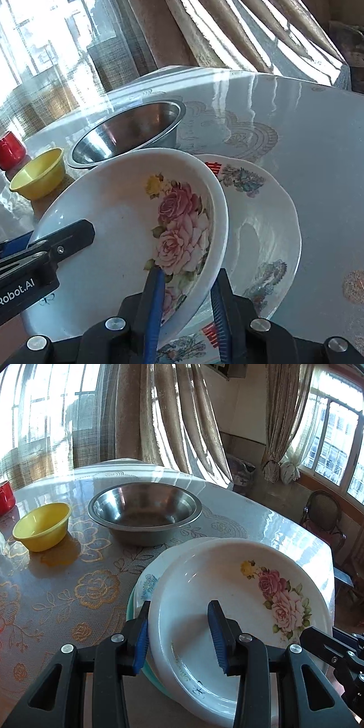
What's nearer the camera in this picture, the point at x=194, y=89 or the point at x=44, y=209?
The point at x=44, y=209 is nearer the lens.

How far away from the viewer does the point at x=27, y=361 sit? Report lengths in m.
Roughly 0.052 meters.

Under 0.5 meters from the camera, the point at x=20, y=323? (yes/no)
yes

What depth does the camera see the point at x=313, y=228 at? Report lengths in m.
That's 0.190 meters.

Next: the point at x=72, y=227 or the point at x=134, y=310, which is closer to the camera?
The point at x=134, y=310 is closer.

